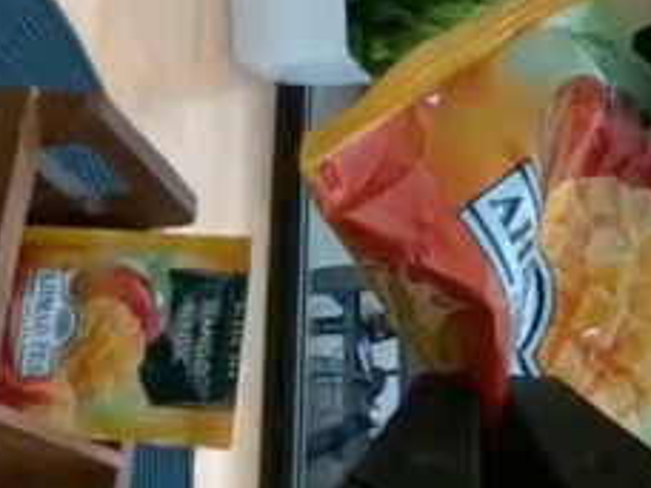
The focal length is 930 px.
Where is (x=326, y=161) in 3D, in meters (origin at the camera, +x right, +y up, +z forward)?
(0.000, 0.009, 0.101)

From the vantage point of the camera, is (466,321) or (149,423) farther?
(149,423)

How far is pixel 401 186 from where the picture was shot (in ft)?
0.331

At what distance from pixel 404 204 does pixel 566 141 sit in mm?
23

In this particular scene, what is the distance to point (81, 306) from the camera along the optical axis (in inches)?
11.25

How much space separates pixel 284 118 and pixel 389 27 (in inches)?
4.40

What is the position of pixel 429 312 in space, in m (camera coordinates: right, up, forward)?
(0.011, -0.007, 0.100)

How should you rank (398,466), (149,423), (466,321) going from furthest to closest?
1. (149,423)
2. (466,321)
3. (398,466)

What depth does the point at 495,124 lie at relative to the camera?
4.17 inches

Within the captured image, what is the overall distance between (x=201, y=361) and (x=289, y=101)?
0.321 meters

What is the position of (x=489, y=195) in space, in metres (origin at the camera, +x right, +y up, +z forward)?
(0.019, 0.006, 0.104)

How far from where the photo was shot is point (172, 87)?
443 millimetres

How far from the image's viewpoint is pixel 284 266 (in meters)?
0.545

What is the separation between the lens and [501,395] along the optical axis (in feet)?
0.310

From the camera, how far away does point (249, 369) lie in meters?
0.503

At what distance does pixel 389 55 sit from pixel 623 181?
39.6cm

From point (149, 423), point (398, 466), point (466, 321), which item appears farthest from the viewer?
point (149, 423)

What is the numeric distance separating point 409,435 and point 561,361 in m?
0.031

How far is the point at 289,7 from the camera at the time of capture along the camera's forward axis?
1.650 ft

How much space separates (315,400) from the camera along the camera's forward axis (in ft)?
1.751

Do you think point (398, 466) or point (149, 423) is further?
point (149, 423)

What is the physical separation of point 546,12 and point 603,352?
41 millimetres
